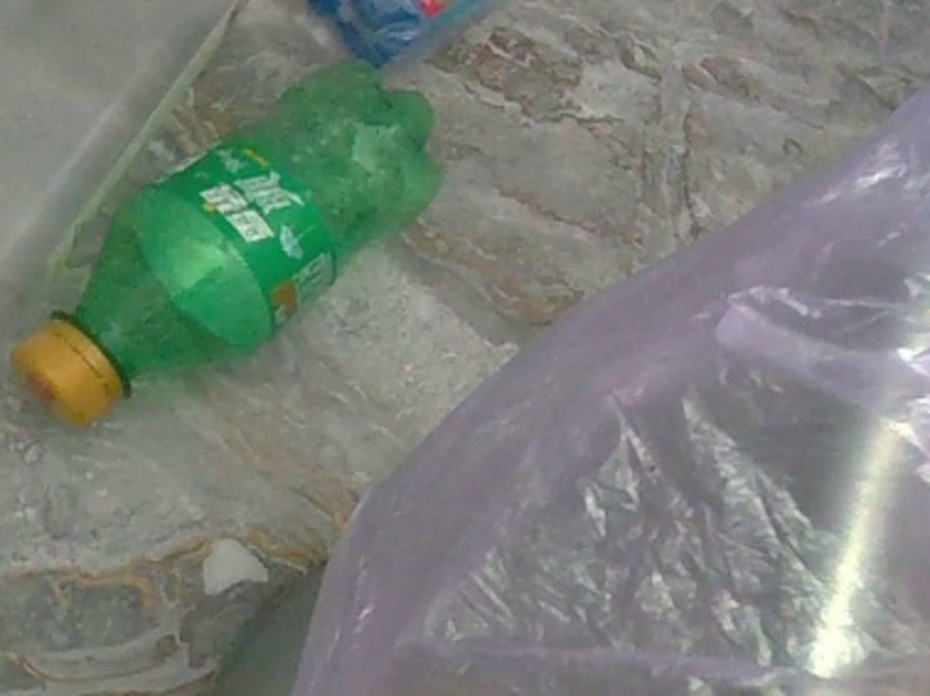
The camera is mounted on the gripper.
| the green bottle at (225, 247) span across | 0.055 metres. |
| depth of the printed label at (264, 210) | 0.293 metres. |
